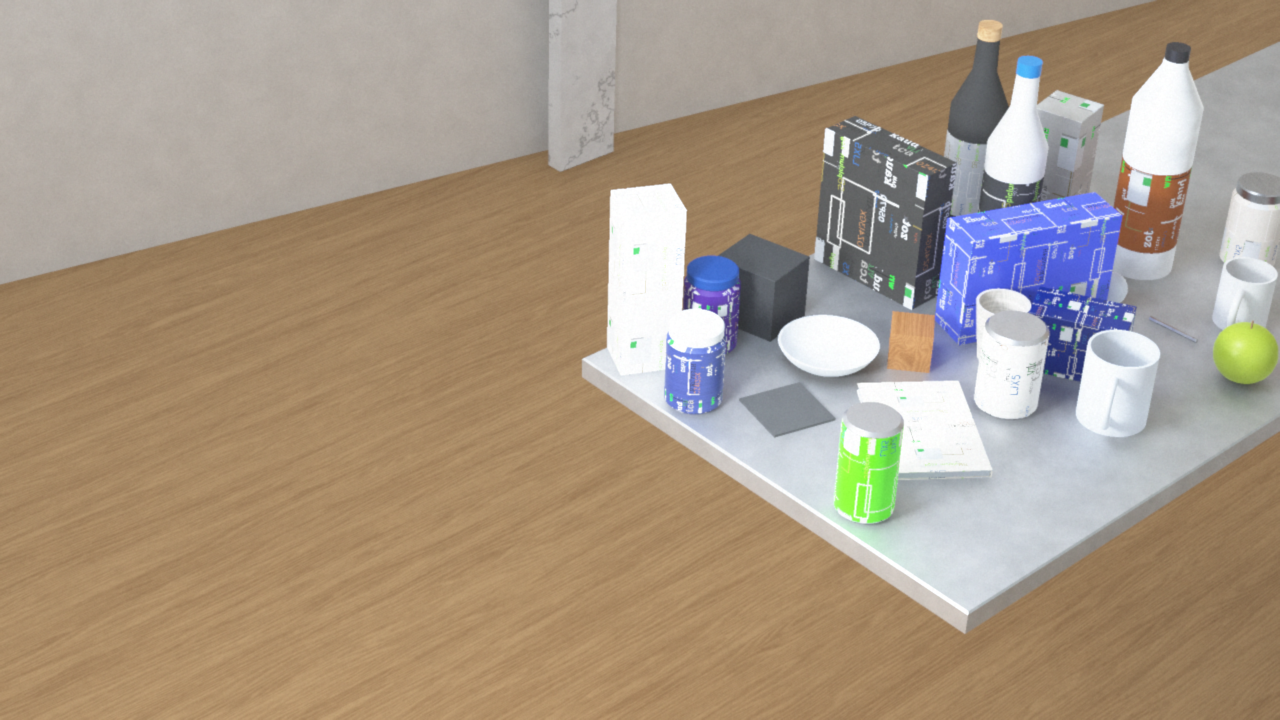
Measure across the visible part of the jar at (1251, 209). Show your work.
True size: about 11.0 cm
Edges: (1249, 257), (1254, 172)
Size in the image = sqrt((1254 - 1249)^2 + (257 - 172)^2) = 85 px
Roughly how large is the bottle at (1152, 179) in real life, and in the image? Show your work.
True size: about 31.9 cm
Edges: (1133, 278), (1180, 42)
Size in the image = sqrt((1180 - 1133)^2 + (278 - 42)^2) = 241 px
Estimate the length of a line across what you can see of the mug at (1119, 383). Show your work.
True size: about 8.0 cm
Edges: (1082, 376), (1152, 390)
Size in the image = sqrt((1152 - 1082)^2 + (390 - 376)^2) = 71 px
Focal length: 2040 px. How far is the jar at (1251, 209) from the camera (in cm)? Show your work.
Distance from the camera = focal length * true size / size in the image = 2040 * 11.0 / 85 = 264.0 cm
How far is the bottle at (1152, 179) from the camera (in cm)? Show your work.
Distance from the camera = focal length * true size / size in the image = 2040 * 31.9 / 241 = 270.0 cm
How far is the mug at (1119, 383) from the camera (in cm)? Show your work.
Distance from the camera = focal length * true size / size in the image = 2040 * 8.0 / 71 = 229.9 cm
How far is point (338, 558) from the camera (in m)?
3.544
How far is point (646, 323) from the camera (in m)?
2.404
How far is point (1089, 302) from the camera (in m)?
2.451
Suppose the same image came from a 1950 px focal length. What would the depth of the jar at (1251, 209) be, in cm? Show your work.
Distance from the camera = focal length * true size / size in the image = 1950 * 11.0 / 85 = 252.4 cm
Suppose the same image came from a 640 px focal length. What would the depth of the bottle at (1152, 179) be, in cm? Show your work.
Distance from the camera = focal length * true size / size in the image = 640 * 31.9 / 241 = 84.7 cm
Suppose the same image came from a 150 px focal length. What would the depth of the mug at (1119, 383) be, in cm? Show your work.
Distance from the camera = focal length * true size / size in the image = 150 * 8.0 / 71 = 16.9 cm
